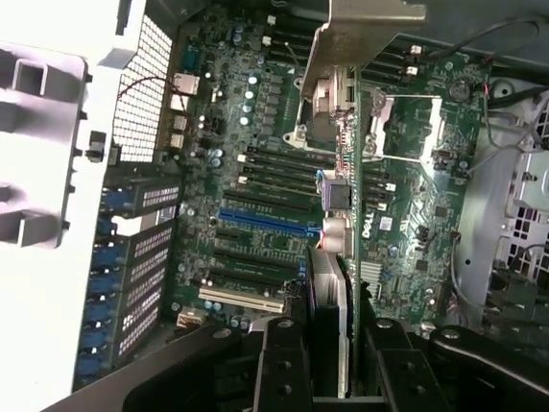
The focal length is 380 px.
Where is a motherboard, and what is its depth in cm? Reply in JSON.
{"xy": [252, 147], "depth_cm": 37.3}
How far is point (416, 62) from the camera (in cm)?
36.4
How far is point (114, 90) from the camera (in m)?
0.232
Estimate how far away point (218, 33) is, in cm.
37.6
